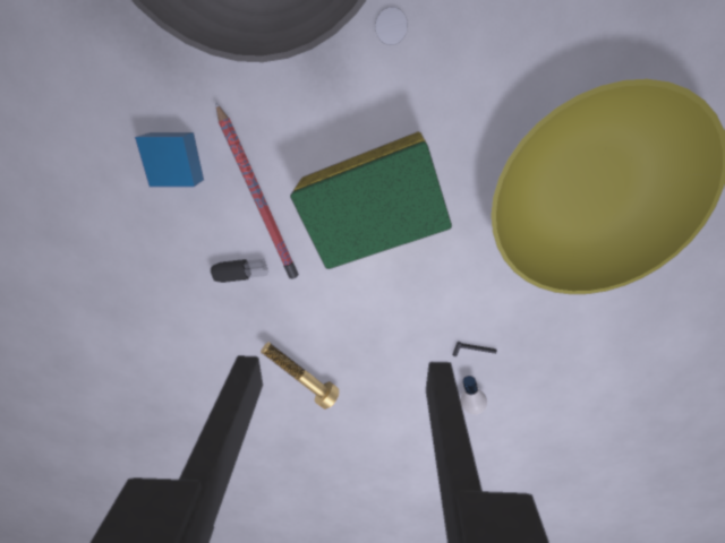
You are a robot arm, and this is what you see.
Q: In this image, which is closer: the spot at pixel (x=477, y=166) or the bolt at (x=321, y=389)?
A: That's the spot at pixel (x=477, y=166).
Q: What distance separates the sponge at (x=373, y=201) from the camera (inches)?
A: Around 9.1 inches.
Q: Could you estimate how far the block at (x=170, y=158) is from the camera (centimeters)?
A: I'd say 24.5 centimeters.
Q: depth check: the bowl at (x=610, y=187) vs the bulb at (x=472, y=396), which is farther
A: The bulb sits farther back.
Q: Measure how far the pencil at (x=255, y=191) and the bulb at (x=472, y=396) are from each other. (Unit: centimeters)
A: They're about 24.5 centimeters apart.
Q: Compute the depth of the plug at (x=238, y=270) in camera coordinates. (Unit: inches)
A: It's roughly 11.3 inches from the lens.
